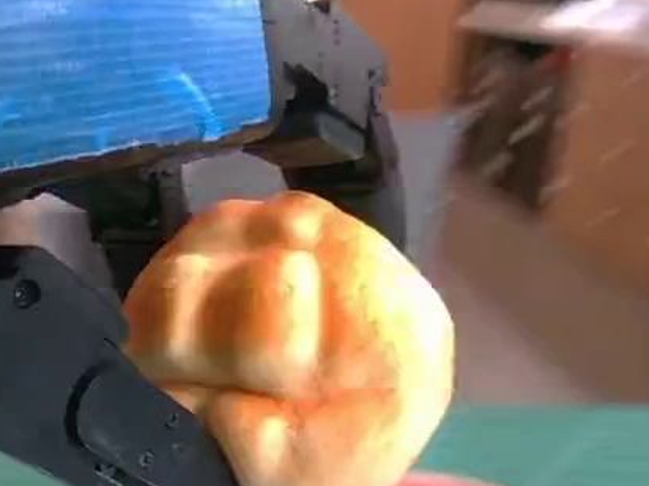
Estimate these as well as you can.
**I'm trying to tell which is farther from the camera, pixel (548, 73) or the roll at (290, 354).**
pixel (548, 73)

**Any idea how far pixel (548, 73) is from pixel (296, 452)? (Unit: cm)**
257.1 cm

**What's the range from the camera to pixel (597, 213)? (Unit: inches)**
85.8 in

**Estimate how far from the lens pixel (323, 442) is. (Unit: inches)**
4.7 in

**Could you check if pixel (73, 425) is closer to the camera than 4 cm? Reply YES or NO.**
NO

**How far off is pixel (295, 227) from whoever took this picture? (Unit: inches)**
5.1 in

